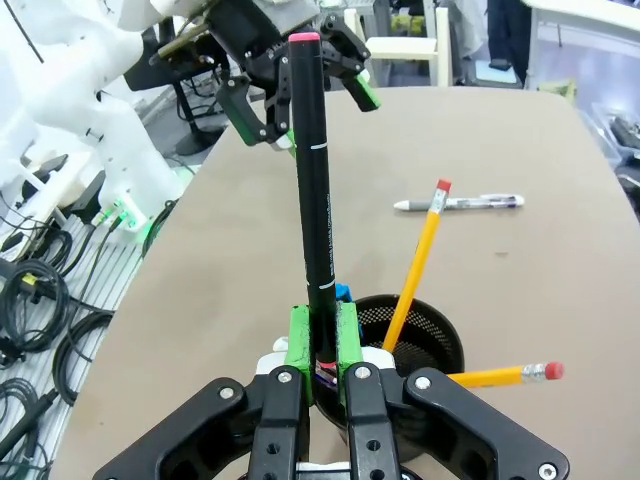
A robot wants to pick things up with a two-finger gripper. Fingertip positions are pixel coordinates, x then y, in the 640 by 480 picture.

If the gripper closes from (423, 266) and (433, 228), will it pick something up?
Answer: No

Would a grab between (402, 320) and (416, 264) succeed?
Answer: No

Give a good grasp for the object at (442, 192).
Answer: [[406, 238], [452, 254]]

